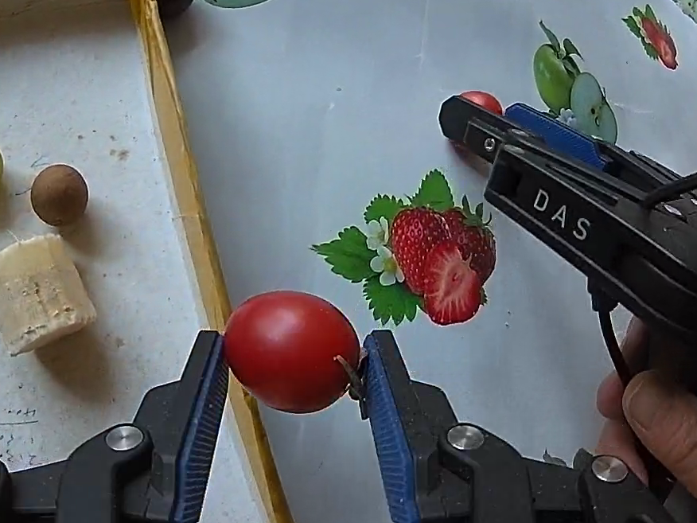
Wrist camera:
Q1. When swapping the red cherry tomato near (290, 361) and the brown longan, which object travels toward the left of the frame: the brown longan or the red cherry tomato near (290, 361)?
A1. the red cherry tomato

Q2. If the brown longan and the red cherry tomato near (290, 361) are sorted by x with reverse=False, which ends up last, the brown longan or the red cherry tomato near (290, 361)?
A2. the red cherry tomato

